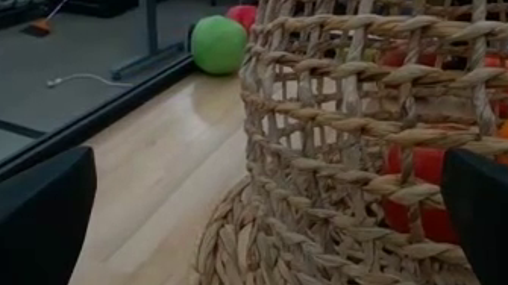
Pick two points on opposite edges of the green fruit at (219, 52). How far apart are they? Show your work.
Real size ≈ 7.5 cm
Edge pixels: (219, 15), (219, 75)
Size in the image = 75 - 15 = 60 px
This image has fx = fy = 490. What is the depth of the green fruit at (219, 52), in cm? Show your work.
Distance from the camera = focal length × real size / size in the image = 490 × 7.5 / 60 = 61.2 cm
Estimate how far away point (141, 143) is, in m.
0.474
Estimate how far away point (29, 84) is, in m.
2.633
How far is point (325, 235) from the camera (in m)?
0.188
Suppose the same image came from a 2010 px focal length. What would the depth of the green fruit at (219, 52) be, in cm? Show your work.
Distance from the camera = focal length × real size / size in the image = 2010 × 7.5 / 60 = 251.2 cm
